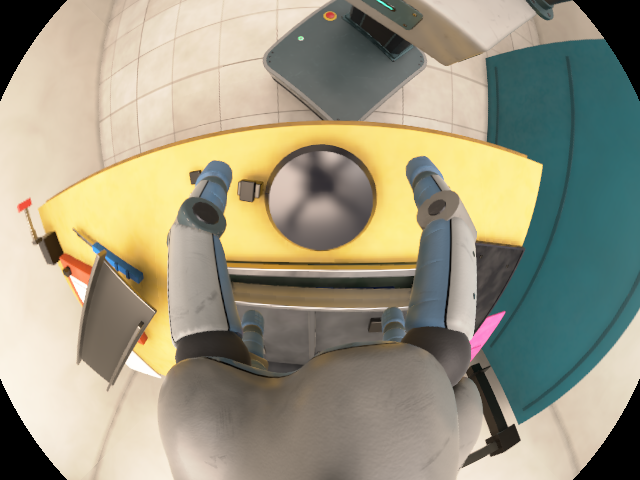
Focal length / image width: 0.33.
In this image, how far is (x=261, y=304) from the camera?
284mm

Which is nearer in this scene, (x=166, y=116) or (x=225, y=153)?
(x=225, y=153)

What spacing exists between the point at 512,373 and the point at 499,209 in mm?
1070

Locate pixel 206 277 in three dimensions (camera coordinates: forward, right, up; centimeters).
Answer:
(5.6, -3.4, -1.1)

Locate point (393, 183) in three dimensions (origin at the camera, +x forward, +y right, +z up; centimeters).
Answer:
(27.7, 10.4, 8.0)

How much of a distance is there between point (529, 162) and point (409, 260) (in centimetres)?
33.1

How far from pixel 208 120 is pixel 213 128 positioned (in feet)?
0.181

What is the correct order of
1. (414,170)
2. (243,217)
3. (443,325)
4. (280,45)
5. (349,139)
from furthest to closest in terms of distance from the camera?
(280,45) > (243,217) > (349,139) > (414,170) > (443,325)

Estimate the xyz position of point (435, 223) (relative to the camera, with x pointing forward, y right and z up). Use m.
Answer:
(0.068, 0.042, 0.006)

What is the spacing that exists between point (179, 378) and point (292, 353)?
0.427m

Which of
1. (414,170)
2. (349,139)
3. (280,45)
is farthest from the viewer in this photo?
(280,45)

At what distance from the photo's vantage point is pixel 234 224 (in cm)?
30.4

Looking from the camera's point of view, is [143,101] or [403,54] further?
[143,101]

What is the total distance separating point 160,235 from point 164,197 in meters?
0.079

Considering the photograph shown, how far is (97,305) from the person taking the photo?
9.30 inches

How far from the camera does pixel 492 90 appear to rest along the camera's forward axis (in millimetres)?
683

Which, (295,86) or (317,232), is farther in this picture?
(295,86)

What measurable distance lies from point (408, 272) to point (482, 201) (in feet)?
0.614

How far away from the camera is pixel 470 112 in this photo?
80.4 cm

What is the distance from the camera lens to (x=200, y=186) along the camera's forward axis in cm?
8.7

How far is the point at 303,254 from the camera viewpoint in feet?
1.081

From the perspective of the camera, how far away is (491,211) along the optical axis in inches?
11.58

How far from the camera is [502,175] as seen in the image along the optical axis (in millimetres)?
262
